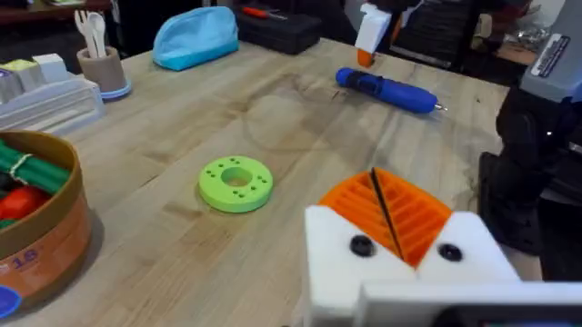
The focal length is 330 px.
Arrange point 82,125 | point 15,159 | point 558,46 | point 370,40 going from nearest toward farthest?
point 15,159 → point 558,46 → point 82,125 → point 370,40

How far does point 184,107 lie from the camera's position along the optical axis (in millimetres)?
557

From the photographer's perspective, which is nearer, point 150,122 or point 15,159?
point 15,159

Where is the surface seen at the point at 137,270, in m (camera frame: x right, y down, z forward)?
(-0.141, 0.097, 0.310)

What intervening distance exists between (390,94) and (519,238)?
352mm

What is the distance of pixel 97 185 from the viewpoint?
39.0cm

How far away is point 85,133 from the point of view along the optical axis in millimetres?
467

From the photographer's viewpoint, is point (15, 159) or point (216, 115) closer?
point (15, 159)

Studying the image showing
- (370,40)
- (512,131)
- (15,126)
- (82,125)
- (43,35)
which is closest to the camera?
(512,131)

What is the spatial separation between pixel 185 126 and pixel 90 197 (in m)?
0.181

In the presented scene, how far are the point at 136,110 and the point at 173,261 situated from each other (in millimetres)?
308

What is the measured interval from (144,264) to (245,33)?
680mm

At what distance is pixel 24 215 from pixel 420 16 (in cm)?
177.2

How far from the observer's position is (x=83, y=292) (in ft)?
0.941

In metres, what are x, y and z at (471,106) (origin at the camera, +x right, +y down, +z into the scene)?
(0.389, -0.128, 0.704)

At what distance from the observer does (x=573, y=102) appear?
33.6 cm

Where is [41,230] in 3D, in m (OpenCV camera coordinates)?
(-0.175, 0.045, 0.234)

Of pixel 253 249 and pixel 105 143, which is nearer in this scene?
pixel 253 249

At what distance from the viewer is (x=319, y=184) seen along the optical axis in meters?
0.440

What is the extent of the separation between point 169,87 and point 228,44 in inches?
8.34

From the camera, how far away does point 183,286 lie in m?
0.303

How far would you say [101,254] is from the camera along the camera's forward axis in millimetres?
318

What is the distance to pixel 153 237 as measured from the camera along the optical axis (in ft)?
1.120
